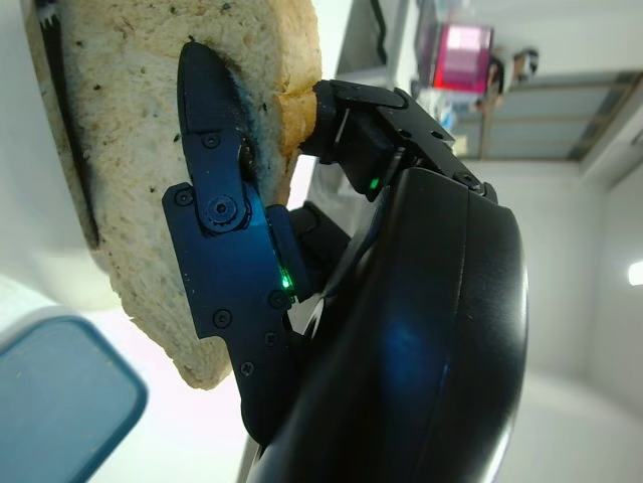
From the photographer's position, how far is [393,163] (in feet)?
0.321

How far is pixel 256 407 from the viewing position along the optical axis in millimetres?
68

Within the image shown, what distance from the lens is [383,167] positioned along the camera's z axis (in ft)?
0.326

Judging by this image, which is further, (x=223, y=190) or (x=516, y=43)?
(x=516, y=43)

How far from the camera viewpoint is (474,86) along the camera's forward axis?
1.288 metres

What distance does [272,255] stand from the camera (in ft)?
0.237

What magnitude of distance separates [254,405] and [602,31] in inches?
129.20

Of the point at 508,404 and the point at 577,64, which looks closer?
the point at 508,404

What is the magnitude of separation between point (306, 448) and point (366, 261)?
37 mm

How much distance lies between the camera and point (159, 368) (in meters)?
0.361

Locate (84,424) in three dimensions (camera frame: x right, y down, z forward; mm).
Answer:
(-223, 182, 290)

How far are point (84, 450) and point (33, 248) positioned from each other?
28.8cm

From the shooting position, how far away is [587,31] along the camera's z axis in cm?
211.0

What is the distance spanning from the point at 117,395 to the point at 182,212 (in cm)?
34.8

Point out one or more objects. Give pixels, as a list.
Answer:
- bread [132, 162]

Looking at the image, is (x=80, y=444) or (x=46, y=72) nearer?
(x=46, y=72)

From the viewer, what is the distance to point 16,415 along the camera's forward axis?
0.792 feet

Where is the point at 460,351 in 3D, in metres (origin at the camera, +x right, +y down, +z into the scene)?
(0.026, 0.020, 0.054)
